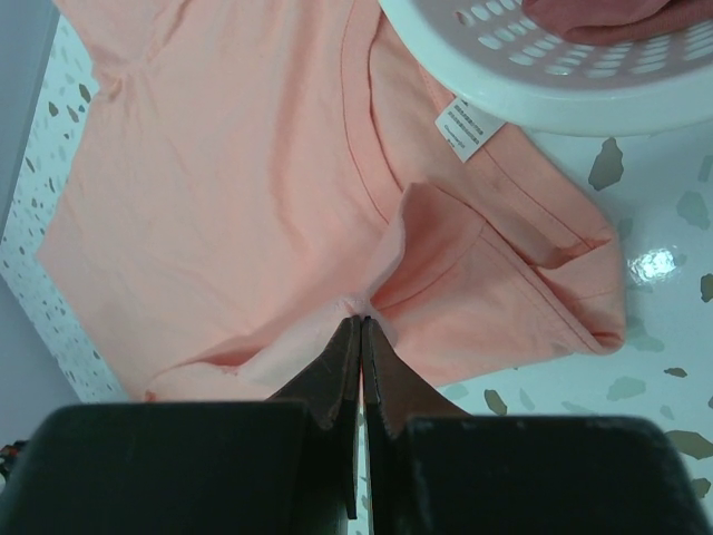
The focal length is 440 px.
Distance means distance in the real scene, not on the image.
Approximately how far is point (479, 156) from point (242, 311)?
0.255m

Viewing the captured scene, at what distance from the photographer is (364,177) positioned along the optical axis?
26.3cm

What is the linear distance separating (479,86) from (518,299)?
134mm

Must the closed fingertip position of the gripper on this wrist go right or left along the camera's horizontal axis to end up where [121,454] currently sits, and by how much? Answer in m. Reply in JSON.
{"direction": "left", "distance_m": 0.016}

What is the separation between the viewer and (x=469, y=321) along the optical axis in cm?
25.5

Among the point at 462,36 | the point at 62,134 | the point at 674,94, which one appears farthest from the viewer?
the point at 62,134

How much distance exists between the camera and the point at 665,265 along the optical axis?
0.192m

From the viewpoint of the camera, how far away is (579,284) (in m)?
0.208

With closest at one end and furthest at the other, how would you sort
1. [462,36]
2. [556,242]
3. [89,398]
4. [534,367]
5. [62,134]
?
[462,36], [556,242], [534,367], [62,134], [89,398]

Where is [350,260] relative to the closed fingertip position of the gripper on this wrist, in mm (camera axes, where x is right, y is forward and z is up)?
(-9, 146, 27)

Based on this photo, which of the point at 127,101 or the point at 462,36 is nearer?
the point at 462,36

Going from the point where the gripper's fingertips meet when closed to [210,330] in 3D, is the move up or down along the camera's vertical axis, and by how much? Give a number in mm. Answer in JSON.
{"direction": "down", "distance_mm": 38}

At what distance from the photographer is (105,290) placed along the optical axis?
1.778ft

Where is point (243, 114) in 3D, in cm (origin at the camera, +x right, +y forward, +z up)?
(-8.4, 29.9, 11.0)

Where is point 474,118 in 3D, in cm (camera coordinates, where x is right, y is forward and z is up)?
(5.3, 21.4, 7.6)

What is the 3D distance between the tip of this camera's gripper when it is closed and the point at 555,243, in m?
0.121

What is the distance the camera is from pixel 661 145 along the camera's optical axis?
17.7 cm

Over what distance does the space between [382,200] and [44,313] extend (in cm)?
72.6

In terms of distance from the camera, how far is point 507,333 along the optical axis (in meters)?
0.243

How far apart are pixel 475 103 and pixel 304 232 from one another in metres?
0.198

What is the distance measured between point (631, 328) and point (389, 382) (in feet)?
0.570

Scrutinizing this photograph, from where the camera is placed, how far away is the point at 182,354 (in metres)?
0.489

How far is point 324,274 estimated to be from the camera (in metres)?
0.314

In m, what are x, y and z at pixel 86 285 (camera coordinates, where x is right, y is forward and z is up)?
(-0.368, 0.572, -0.015)

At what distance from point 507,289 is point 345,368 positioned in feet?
0.516

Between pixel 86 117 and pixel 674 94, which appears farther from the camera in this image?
pixel 86 117

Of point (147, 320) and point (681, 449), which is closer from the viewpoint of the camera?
point (681, 449)
